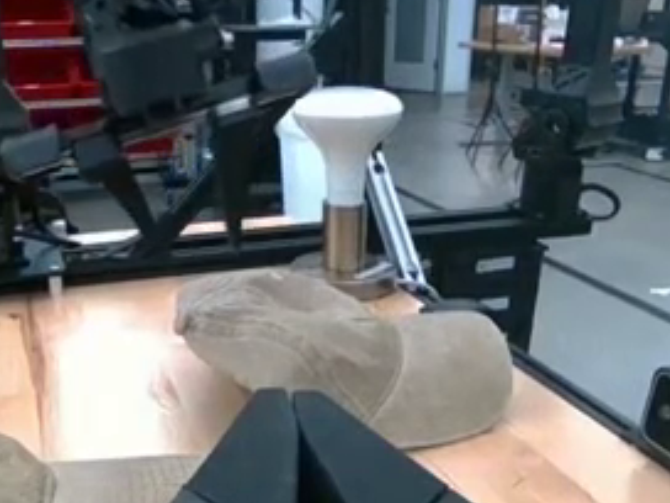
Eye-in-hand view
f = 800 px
<question>Could you estimate how far pixel (x=429, y=70) is from the camera?</question>
<answer>It's roughly 5543 mm from the lens.</answer>
<question>How long would a straight line from pixel (x=464, y=287) to pixel (x=513, y=252) be?</question>
<answer>The distance is about 66 mm.</answer>
<question>How far away does pixel (x=269, y=304) sit from the point where this was shot?</question>
<answer>Roughly 497 mm.</answer>
<question>Find the depth of pixel (x=387, y=356).</question>
<answer>Estimated at 481 mm.</answer>
<question>Tell me how far into the scene pixel (x=557, y=447) sits, measured from the camera.</question>
<answer>486 mm.</answer>
<question>Checking: how far is pixel (x=464, y=287) from my camera right now?</question>
<answer>The depth is 877 mm.</answer>
